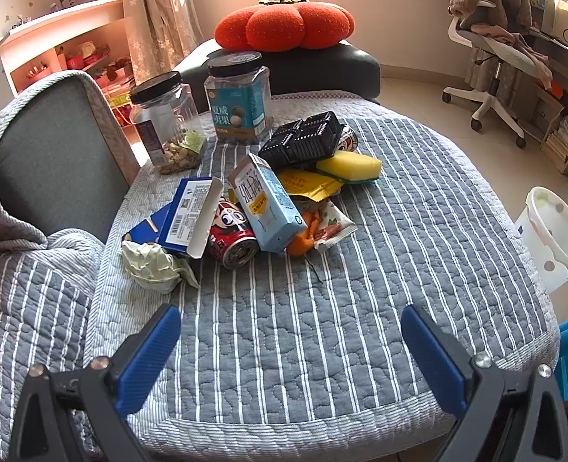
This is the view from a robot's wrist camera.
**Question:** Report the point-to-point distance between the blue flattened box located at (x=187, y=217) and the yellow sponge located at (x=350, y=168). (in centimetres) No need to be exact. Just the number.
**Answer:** 21

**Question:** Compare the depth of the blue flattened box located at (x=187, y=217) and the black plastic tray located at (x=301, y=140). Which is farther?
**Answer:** black plastic tray

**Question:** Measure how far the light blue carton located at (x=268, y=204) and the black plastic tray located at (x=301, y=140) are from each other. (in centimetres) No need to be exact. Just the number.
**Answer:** 11

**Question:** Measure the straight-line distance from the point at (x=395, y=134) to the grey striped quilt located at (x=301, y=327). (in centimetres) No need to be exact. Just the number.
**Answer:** 40

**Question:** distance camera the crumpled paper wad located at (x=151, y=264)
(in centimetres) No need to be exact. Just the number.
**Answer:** 25

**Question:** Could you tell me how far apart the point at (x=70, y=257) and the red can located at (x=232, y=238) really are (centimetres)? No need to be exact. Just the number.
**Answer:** 20

